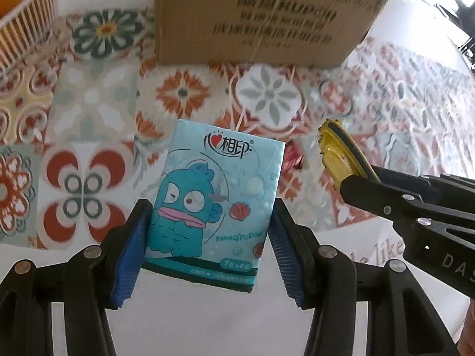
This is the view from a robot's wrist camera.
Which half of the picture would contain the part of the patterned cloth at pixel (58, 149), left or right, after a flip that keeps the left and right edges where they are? Left
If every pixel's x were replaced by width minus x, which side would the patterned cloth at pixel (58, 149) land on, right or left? Right
